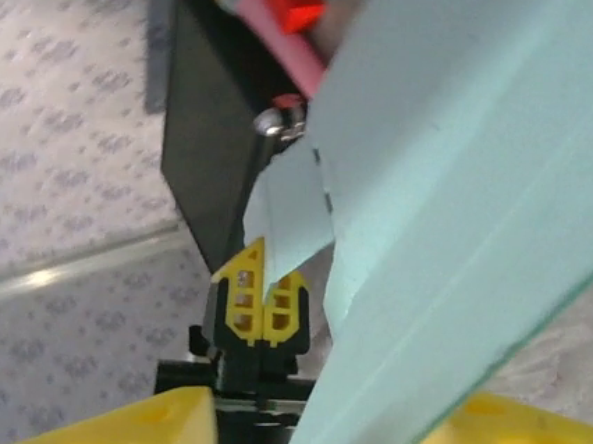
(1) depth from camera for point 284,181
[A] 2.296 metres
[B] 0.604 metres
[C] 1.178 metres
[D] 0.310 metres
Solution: D
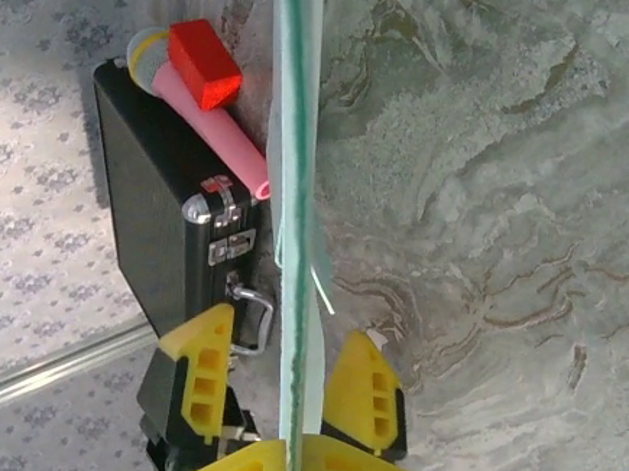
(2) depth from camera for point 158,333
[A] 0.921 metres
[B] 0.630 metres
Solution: B
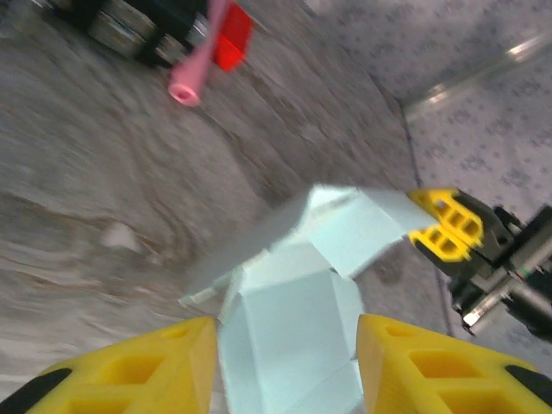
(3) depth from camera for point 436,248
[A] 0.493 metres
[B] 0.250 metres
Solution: B
